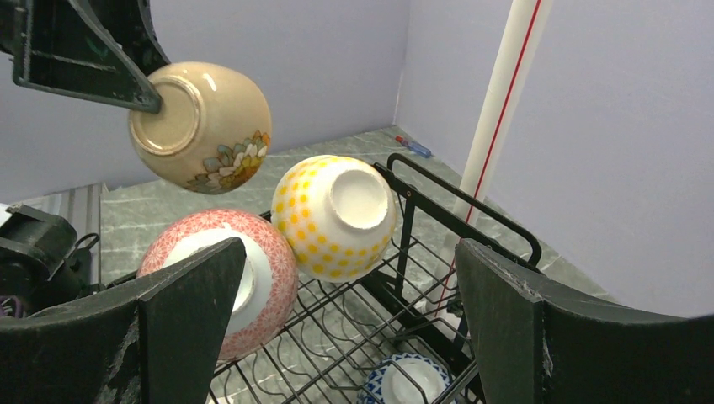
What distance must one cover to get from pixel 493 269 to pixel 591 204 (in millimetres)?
582

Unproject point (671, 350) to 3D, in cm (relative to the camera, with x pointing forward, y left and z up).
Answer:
(4.7, -4.0, -2.0)

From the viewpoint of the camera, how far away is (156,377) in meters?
0.087

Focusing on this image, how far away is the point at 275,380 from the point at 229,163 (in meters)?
0.303

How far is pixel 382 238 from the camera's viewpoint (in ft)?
1.020

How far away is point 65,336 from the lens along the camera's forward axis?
6.1 cm

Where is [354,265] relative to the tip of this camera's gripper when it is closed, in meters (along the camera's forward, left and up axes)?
(0.159, 0.002, -0.036)

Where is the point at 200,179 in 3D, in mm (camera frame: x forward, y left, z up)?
(290, 130, 16)

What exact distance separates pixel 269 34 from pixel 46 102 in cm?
40.4

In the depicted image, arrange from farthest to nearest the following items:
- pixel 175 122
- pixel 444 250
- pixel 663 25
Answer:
1. pixel 663 25
2. pixel 444 250
3. pixel 175 122

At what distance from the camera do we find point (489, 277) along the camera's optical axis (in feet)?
0.356

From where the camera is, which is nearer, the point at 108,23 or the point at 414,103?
the point at 108,23

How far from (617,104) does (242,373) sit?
2.056ft

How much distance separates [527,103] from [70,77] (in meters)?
0.637

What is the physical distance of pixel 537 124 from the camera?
636mm

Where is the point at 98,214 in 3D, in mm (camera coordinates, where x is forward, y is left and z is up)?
(668, 489, -26)

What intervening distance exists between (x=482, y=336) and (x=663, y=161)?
0.527m

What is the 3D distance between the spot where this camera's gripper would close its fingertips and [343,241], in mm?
144

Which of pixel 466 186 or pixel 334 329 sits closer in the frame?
pixel 466 186

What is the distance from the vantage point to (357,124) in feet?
3.192

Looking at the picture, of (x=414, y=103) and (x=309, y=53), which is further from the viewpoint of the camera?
(x=414, y=103)

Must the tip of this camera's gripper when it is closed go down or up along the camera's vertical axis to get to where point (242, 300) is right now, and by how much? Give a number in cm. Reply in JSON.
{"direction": "down", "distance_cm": 4.4}

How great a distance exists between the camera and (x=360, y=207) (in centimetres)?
29.9

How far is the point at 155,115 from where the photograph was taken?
0.272m

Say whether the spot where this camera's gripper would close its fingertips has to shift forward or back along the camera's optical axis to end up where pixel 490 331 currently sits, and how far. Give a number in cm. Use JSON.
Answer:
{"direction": "back", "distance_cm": 4.1}

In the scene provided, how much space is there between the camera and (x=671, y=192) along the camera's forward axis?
48.4 cm

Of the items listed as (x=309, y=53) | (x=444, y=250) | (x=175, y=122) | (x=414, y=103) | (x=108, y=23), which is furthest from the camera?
(x=414, y=103)
